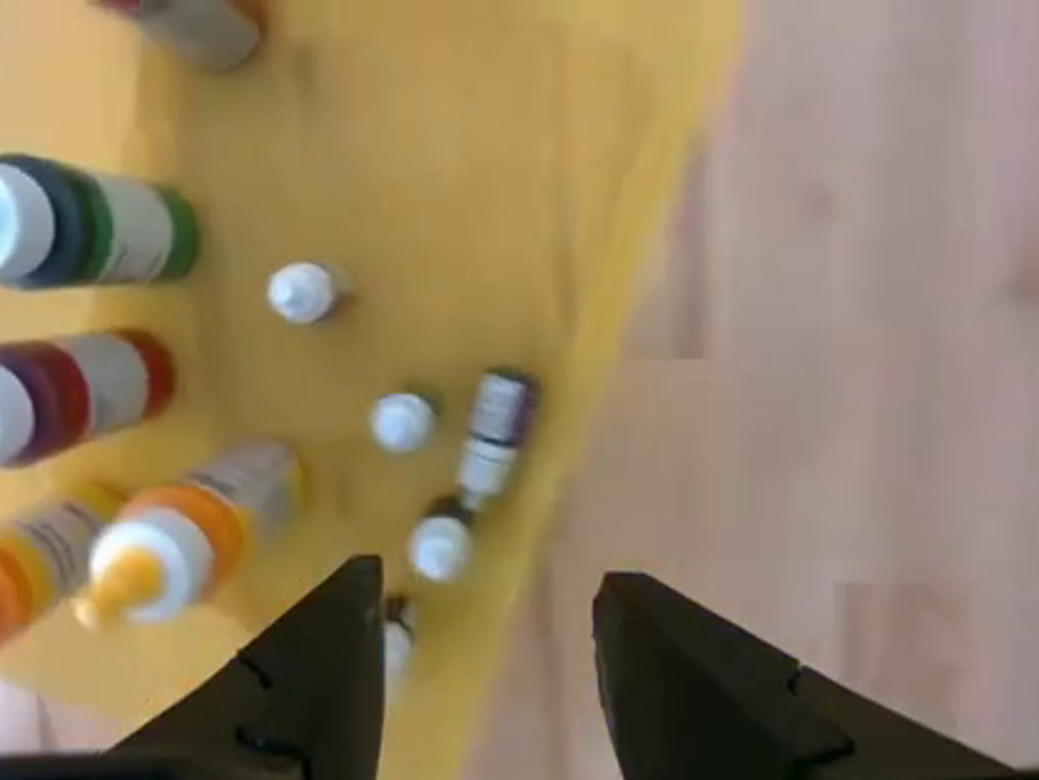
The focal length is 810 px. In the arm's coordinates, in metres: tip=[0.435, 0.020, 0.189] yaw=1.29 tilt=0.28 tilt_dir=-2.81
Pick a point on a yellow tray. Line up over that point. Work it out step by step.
Yellow tray: at (437, 148)
Going straight down, the gripper lands at: (537, 450)
Error right in the image: about -0.033 m
Error up in the image: about 0.101 m
Image right, in the arm's axes = (cos(yaw), sin(yaw)) = (cos(1.29), sin(1.29)) = (0.277, 0.961)
Image up, in the arm's axes = (-sin(yaw), cos(yaw)) = (-0.961, 0.277)
Move = error right * image right + error up * image up = -0.033 * (0.277, 0.961) + 0.101 * (-0.961, 0.277) = (-0.106, -0.004) m
New position = tip + move = (0.435, 0.020) + (-0.106, -0.004) = (0.329, 0.016) m
Distance to move = sqrt((-0.106)^2 + (-0.004)^2) = 0.106 m
Lined up before the move (within 0.02 m)? 0.106 >= 0.02, so no
